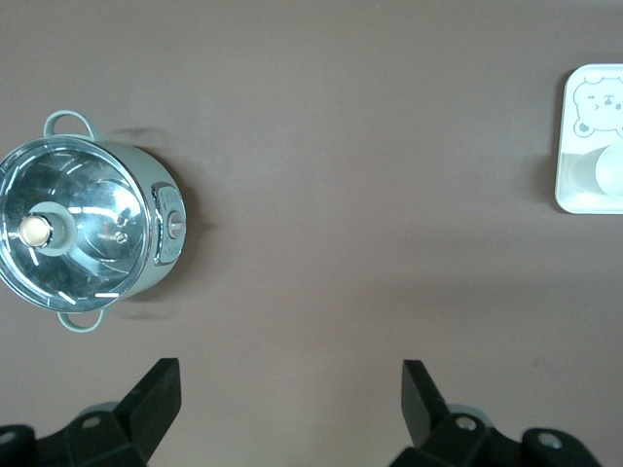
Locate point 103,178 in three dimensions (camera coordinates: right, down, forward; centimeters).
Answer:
(-32.4, -9.1, 57.6)

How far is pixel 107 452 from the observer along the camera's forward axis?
8.7 cm

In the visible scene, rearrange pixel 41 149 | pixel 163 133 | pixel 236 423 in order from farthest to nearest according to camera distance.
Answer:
pixel 236 423
pixel 163 133
pixel 41 149

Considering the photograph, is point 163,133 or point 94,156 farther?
point 163,133

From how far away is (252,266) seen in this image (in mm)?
637

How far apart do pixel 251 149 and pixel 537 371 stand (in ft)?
1.97

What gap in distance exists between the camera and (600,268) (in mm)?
600

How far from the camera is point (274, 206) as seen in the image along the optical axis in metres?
0.62

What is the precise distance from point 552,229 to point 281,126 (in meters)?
0.46

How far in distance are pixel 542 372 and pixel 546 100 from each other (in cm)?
44.0

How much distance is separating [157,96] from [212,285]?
0.33m

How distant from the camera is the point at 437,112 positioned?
587 mm

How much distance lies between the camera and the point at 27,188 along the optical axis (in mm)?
530

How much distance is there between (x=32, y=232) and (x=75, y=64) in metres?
0.32

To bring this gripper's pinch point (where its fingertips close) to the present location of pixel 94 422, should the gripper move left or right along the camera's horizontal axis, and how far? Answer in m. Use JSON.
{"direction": "left", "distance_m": 0.051}

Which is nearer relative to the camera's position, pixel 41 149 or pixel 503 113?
pixel 41 149

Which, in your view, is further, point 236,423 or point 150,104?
point 236,423

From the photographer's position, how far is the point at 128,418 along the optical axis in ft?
0.38

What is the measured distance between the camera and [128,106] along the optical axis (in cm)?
61.8

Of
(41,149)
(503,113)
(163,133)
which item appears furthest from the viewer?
(163,133)

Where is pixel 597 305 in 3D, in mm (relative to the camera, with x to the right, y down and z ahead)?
(459, 109, 607)

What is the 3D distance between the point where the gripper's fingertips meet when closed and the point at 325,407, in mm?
549

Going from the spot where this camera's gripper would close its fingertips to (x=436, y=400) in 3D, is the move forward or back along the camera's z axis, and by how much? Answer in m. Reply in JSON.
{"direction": "back", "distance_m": 0.048}

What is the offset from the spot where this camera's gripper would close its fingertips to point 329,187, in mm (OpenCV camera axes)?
(34, -144, 448)

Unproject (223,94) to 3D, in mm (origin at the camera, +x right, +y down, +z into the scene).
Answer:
(-147, -230, 605)

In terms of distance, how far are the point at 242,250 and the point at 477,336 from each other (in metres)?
0.42

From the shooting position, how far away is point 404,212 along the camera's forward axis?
0.61 m
